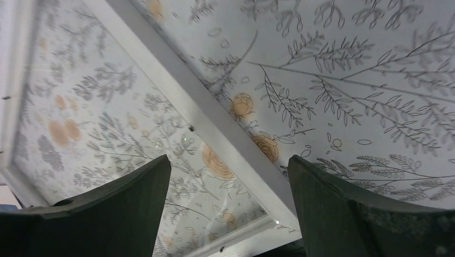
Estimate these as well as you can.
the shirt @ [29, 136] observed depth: Shirt not found
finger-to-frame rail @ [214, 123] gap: 3.3 cm
